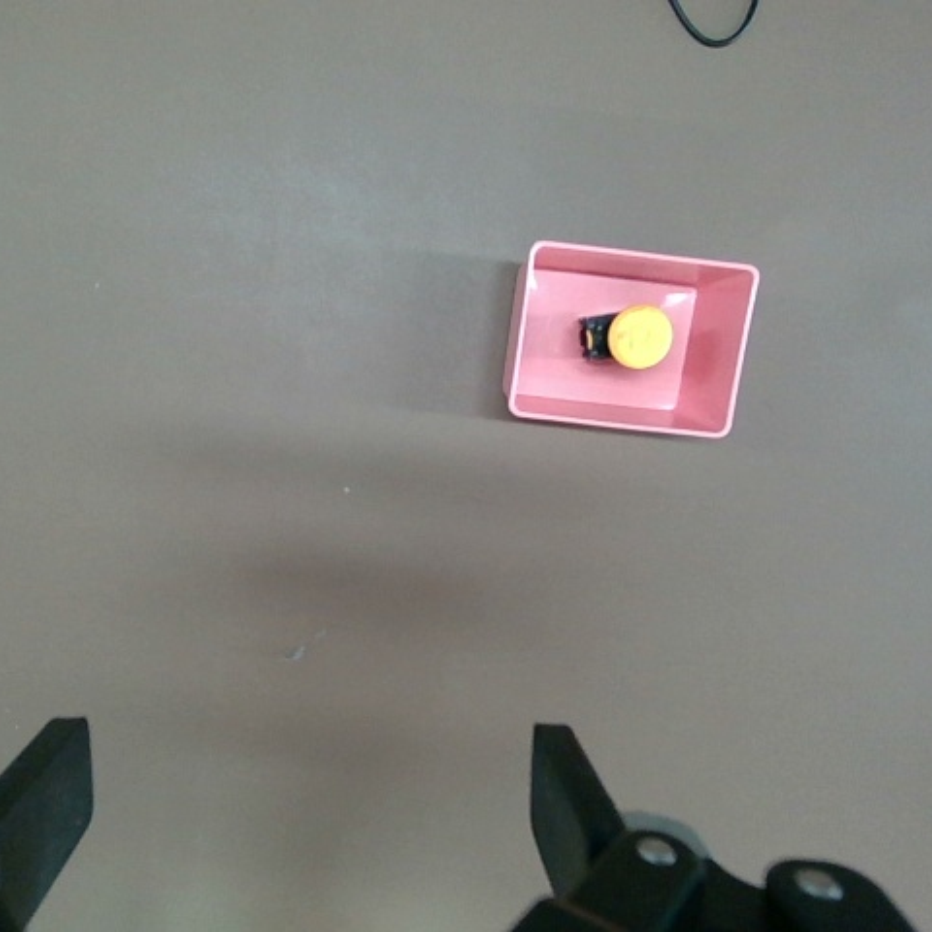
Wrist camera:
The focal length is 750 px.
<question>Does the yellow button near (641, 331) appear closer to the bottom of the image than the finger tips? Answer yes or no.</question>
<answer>No.</answer>
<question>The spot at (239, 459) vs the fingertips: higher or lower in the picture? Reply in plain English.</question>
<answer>In the picture, the spot at (239, 459) appears higher than the fingertips.</answer>
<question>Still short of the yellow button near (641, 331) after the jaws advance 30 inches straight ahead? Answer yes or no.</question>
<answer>No</answer>
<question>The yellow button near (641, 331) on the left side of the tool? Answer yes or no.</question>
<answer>No</answer>
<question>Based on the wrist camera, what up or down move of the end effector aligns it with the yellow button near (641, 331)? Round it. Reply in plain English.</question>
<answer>According to the wrist camera, the yellow button near (641, 331) sits relative to the claw's center line at 4 inches up.</answer>
